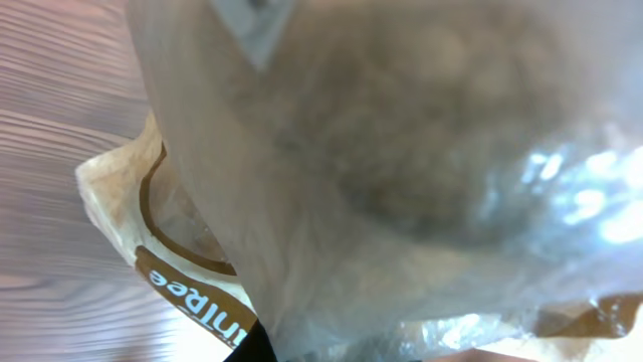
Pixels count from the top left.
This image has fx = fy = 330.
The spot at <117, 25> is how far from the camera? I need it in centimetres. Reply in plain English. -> The distance between the lens and the spot at <117, 25> is 33.5 cm.
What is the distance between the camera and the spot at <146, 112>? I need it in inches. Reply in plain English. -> Looking through the camera, the spot at <146, 112> is about 13.8 in away.
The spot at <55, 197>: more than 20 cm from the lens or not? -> yes
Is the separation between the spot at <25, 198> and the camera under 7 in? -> no
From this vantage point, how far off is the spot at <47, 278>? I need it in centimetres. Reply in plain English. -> In camera coordinates, the spot at <47, 278> has a depth of 33.8 cm.
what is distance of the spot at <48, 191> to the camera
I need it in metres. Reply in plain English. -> The distance from the camera to the spot at <48, 191> is 0.330 m.
